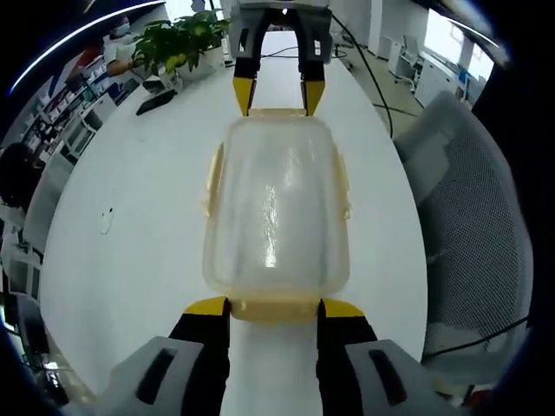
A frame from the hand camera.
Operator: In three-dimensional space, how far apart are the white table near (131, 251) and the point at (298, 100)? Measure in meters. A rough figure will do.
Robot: 0.46
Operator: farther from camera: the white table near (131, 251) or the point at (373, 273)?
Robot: white table near (131, 251)
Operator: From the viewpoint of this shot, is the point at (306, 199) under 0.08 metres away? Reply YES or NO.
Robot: NO
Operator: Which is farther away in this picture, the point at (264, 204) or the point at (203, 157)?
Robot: point at (203, 157)
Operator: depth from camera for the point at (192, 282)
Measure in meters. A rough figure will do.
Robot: 0.21
